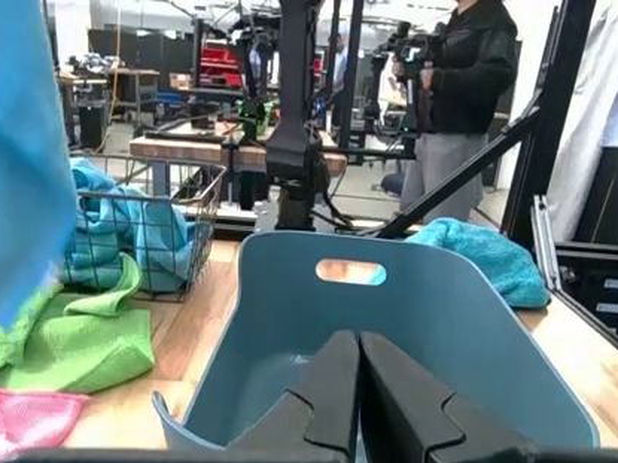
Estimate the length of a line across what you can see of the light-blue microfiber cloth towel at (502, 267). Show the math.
Physical span ≈ 17.7 cm
Edges: (430, 223), (549, 296)
Span in the image = √((549 − 430)² + (296 − 223)²) = 140 px
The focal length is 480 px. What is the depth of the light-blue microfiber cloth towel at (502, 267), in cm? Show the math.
Distance = focal length × physical span / span in the image = 480 × 17.7 / 140 = 60.7 cm
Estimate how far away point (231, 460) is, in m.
0.034
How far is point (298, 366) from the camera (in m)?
0.441
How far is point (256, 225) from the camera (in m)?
0.792
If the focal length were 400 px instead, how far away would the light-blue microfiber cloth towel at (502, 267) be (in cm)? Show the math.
Distance = focal length × physical span / span in the image = 400 × 17.7 / 140 = 50.6 cm
